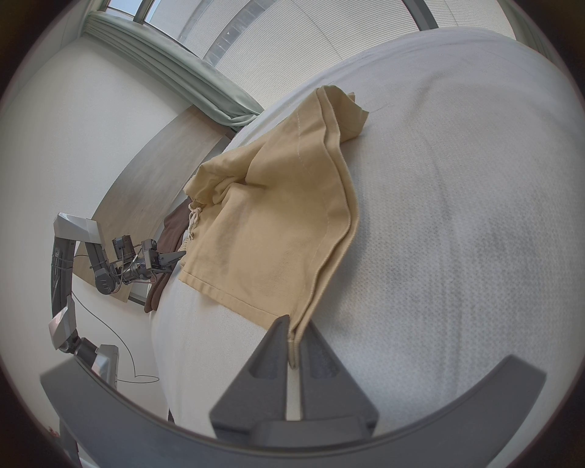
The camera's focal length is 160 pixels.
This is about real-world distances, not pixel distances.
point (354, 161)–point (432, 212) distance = 7.5 centimeters
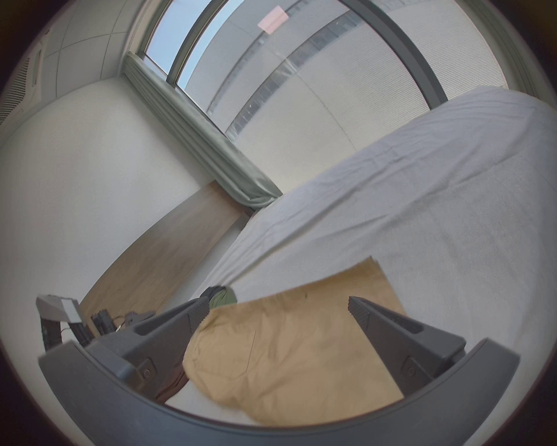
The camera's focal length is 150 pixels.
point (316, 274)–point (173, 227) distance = 98.8 centimeters
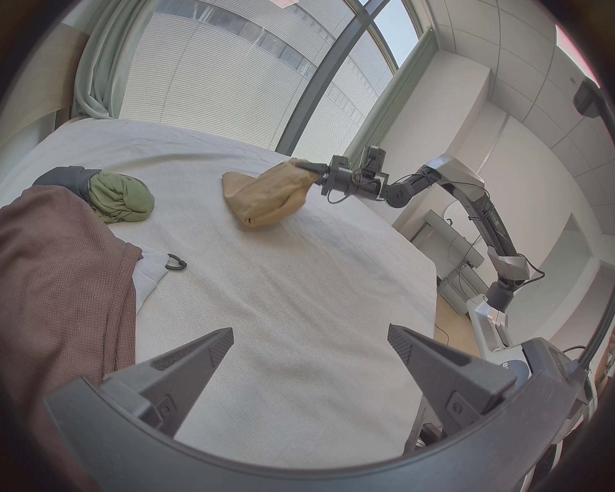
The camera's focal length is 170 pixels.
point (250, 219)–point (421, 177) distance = 42.8 centimeters
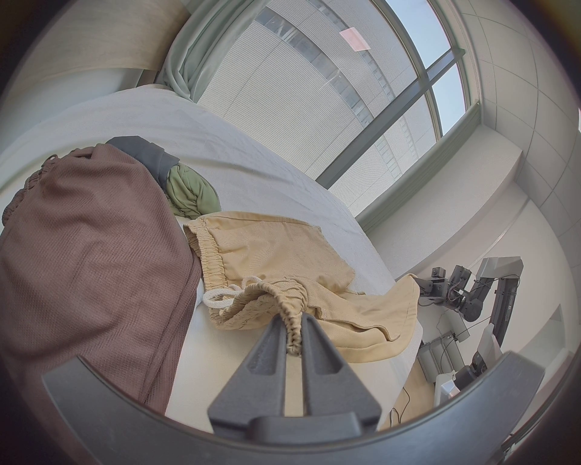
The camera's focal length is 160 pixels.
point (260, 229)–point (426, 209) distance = 223.0 centimeters
